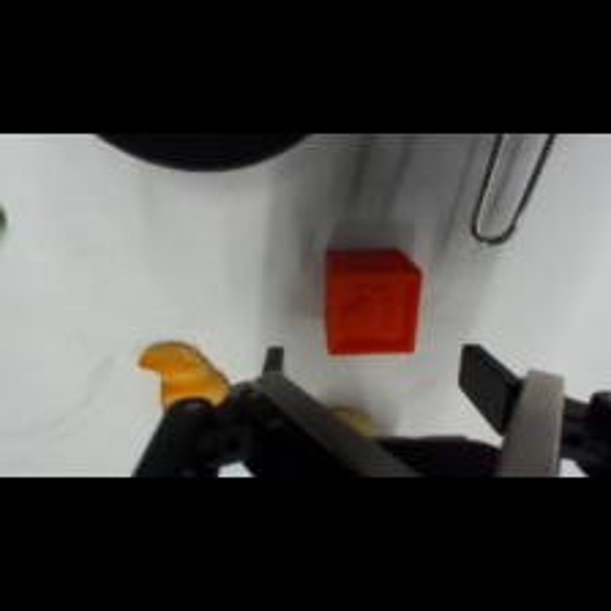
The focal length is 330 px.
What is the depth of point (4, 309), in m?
0.258
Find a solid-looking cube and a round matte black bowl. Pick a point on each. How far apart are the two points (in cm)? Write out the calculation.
Solid-looking cube: at (372, 298), depth ~ 19.8 cm
Round matte black bowl: at (178, 151), depth ~ 16.8 cm
Difference across the image ~ 12.8 cm
Depth difference = 19.8 - 16.8 = 3.0 cm
Straight-line distance = sqrt(difference across the image**2 + depth difference**2) = sqrt(12.8**2 + 3.0**2) = 13.1 cm
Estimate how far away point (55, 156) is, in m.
0.217
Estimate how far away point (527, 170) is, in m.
0.215
